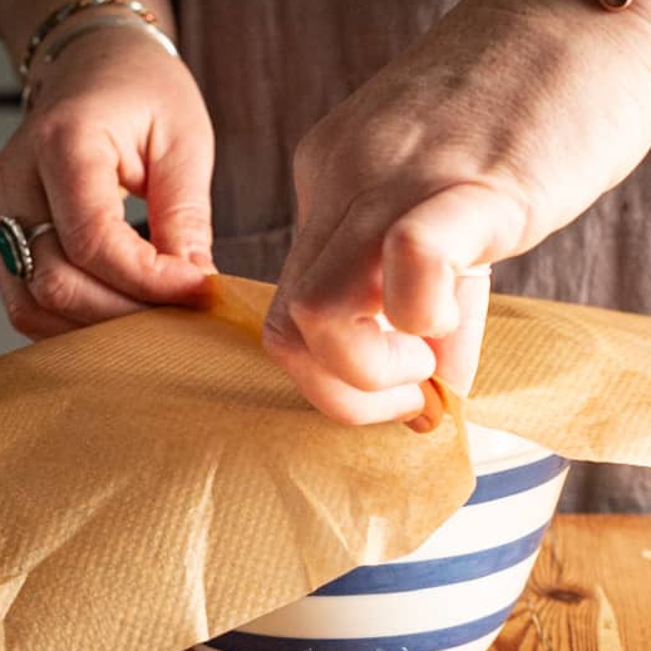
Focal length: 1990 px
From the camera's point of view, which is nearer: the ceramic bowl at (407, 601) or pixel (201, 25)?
the ceramic bowl at (407, 601)

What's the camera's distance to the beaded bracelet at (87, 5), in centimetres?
87.1 centimetres

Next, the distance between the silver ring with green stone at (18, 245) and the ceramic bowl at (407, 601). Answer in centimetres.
23.4 centimetres

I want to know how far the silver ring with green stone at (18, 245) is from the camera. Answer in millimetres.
817 millimetres

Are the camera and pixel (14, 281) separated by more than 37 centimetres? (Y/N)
Y

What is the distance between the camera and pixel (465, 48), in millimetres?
625 millimetres

